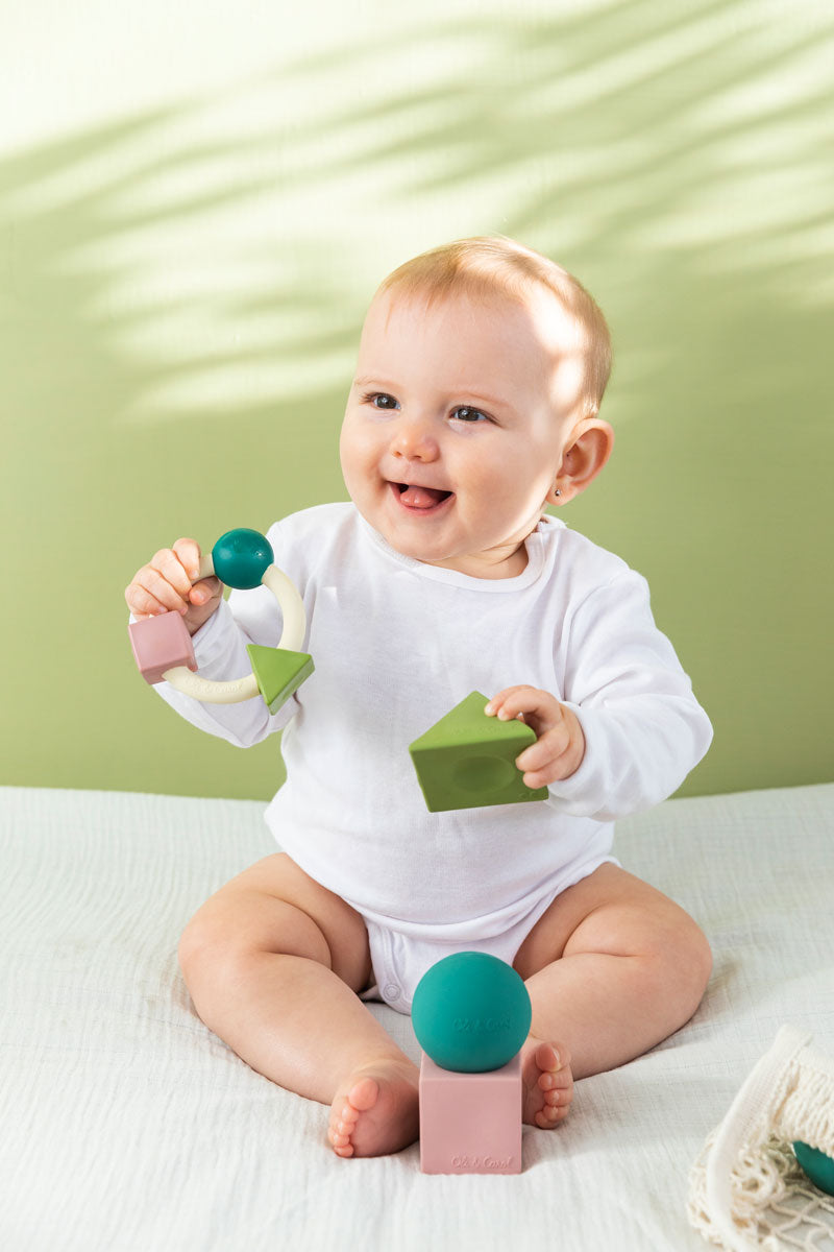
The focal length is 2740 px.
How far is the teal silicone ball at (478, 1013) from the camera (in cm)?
117.7
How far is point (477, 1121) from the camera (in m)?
1.178
